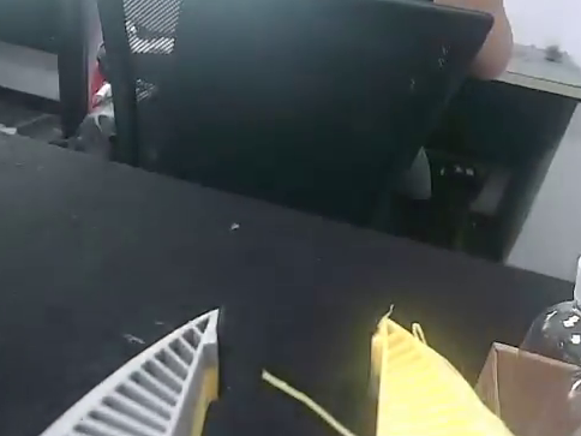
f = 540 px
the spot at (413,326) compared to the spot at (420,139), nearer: The spot at (413,326).
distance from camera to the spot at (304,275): 41 cm.
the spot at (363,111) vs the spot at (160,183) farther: The spot at (363,111).
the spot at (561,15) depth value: 178 cm.
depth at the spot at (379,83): 72 cm.
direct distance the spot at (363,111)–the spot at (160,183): 35 cm.
